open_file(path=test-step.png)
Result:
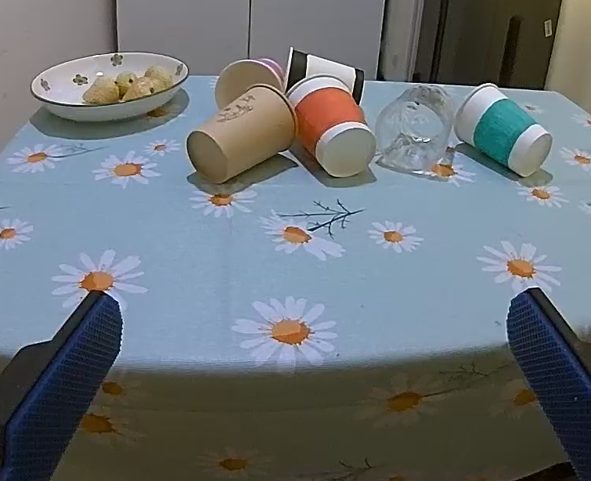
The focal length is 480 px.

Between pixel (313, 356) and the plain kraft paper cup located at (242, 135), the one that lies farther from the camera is the plain kraft paper cup located at (242, 135).
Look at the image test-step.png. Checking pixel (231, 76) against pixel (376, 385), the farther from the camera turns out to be pixel (231, 76).
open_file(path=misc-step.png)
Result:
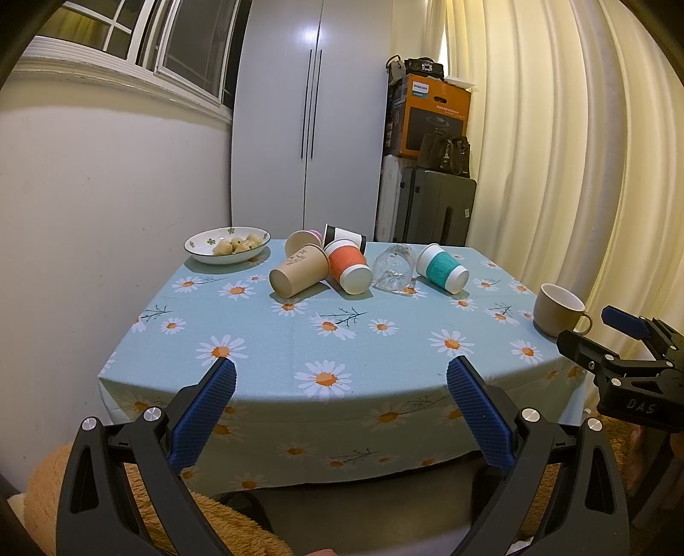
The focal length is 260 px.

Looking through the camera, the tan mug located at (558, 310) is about 33.1 cm away.
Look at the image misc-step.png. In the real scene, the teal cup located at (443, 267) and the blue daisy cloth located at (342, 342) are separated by 25.5 cm, point to point.
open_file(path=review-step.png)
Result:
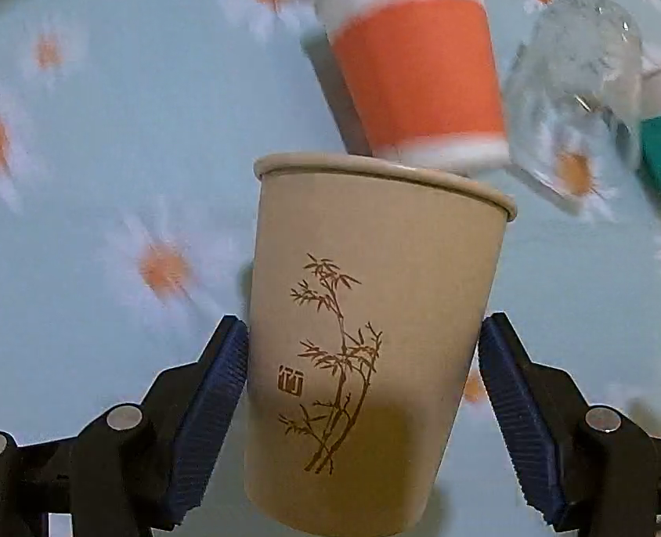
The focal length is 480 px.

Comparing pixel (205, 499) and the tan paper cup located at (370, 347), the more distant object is pixel (205, 499).
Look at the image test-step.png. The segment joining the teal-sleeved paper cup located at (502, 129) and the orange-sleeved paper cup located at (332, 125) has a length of 18.1 cm.
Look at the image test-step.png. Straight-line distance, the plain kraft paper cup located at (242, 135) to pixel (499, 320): 25.3 cm.
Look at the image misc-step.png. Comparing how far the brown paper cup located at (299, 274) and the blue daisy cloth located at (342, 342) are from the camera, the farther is the brown paper cup.
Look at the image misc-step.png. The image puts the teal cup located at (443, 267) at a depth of 47.2 cm.
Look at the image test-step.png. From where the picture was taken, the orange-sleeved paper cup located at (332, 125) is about 42.1 cm away.
